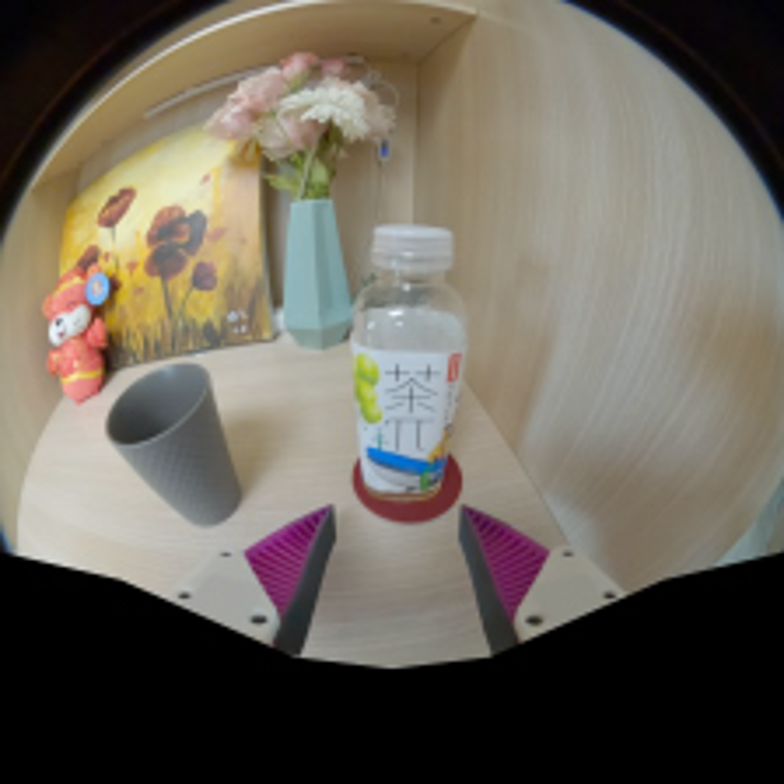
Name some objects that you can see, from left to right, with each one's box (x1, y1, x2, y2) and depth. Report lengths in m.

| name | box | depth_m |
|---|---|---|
| gray cup | [105, 364, 242, 525] | 0.194 |
| light blue vase | [284, 200, 354, 350] | 0.348 |
| clear plastic bottle | [350, 224, 466, 500] | 0.140 |
| red round coaster | [354, 455, 462, 522] | 0.225 |

